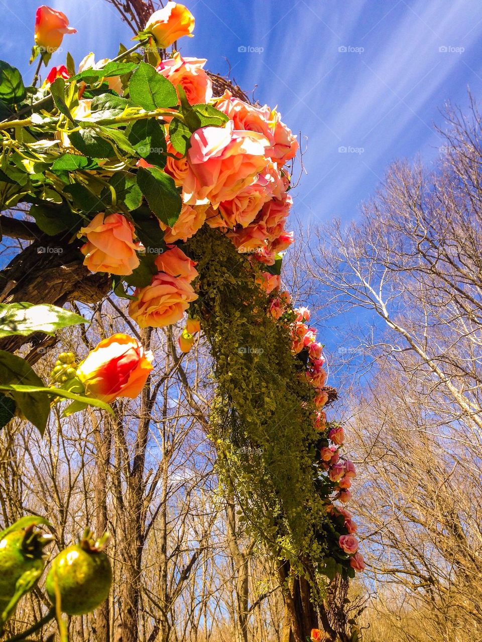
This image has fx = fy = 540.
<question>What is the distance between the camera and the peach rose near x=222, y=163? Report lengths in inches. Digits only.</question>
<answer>21.6</answer>
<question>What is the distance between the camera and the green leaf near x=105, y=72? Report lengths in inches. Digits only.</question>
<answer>23.4</answer>
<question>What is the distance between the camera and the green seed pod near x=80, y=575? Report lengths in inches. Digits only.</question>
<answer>10.0</answer>
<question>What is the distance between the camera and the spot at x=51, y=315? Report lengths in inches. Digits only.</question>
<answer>16.5</answer>
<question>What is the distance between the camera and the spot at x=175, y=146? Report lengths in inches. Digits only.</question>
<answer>21.9</answer>
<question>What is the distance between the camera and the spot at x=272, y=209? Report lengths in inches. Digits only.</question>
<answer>34.0</answer>
